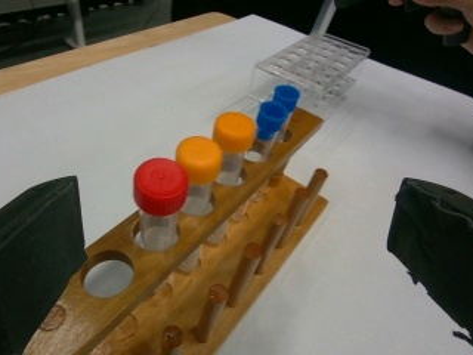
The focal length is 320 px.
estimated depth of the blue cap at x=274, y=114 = 7.4 in
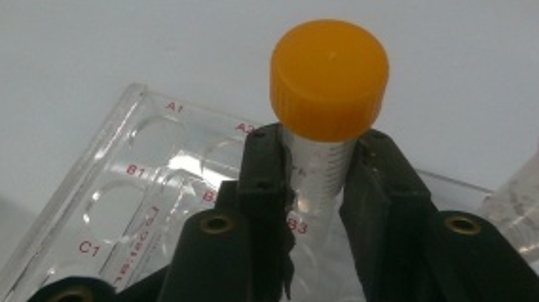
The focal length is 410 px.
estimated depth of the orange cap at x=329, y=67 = 2.3 in
